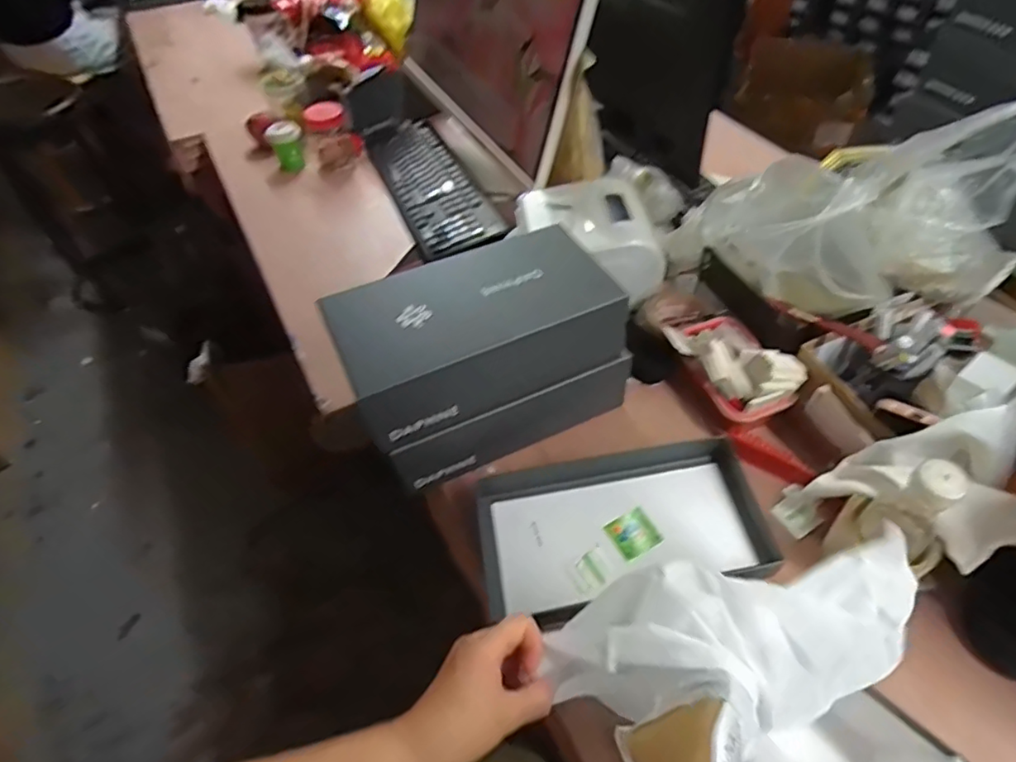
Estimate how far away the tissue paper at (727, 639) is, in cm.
43.5
